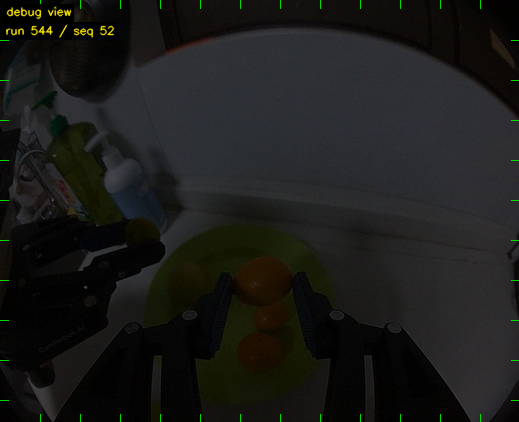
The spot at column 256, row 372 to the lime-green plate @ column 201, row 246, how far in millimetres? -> 171 millimetres.
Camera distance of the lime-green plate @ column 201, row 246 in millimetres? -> 258 millimetres.
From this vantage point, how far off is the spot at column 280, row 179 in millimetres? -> 260 millimetres.
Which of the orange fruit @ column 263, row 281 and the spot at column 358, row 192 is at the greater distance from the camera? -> The spot at column 358, row 192.
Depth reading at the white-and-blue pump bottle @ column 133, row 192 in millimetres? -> 227 millimetres.
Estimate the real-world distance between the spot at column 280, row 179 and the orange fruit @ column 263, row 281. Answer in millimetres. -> 175 millimetres.
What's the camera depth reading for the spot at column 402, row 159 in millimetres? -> 182 millimetres.
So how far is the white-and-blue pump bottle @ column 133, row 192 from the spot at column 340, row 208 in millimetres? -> 278 millimetres.
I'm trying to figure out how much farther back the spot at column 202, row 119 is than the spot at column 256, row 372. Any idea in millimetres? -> 58 millimetres.
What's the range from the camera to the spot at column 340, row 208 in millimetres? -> 249 millimetres.
